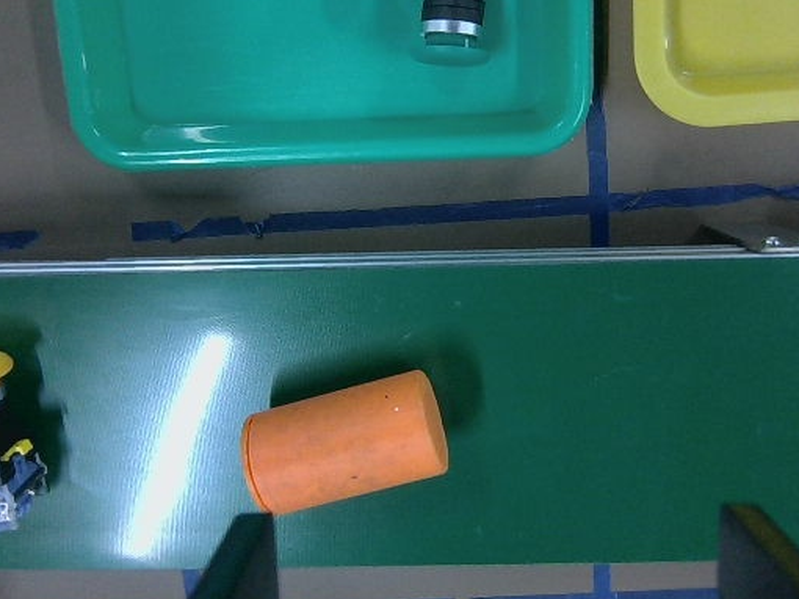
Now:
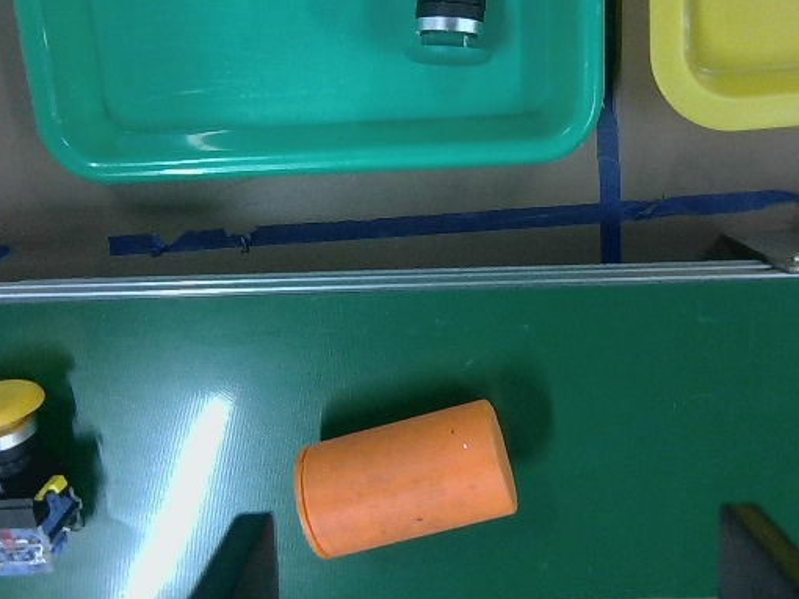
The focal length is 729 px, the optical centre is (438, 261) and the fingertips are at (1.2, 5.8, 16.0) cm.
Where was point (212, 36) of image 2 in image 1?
[233, 38]
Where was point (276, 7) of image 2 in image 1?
[293, 10]
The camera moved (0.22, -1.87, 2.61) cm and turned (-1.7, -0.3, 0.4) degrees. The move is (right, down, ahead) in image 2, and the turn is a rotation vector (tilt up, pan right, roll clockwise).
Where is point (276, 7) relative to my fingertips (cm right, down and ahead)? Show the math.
In image 1: (293, 10)
Lens distortion: small
With the camera's turn undone = (293, 10) rotated by (1.7, 0.3, -0.4) degrees = (294, -13)
Disparity in y = -13 - 7 = -20 px
Pixels from centre = -13 - 261 = -274 px
Depth = (focal length × move down - pixels from centre × move ahead) / disparity = (729 × (-1.87) - (-274) × 2.61) / (-20) = (-1363.23 - (-715.14)) / (-20) = -648.09 / (-20) = 32.4 cm
Right of the camera = (x - centre x) × depth / focal length = (276 - 438) × 32.4 / 729 = -7.2 cm
Down from the camera = (y - centre y) × depth / focal length = (7 - 261) × 32.4 / 729 = -11.3 cm
Offset = (right, down, depth) - fingertips = (-7.2, -11.3, 32.4) - (1.2, 5.8, 16.0) = (-8.4, -17.1, 16.4) cm
Between the fingers? no
